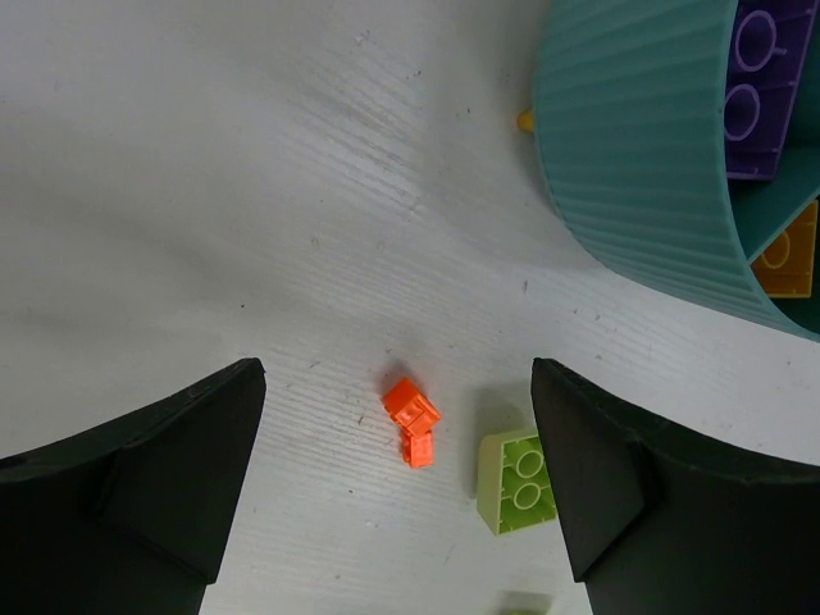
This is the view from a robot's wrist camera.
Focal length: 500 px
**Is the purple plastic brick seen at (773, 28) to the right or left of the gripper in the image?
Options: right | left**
right

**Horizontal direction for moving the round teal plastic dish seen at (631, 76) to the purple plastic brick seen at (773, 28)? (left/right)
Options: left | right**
right

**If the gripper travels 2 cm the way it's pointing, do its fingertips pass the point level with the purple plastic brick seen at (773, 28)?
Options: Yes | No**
No

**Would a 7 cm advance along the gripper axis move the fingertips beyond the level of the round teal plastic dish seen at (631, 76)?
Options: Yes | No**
Yes

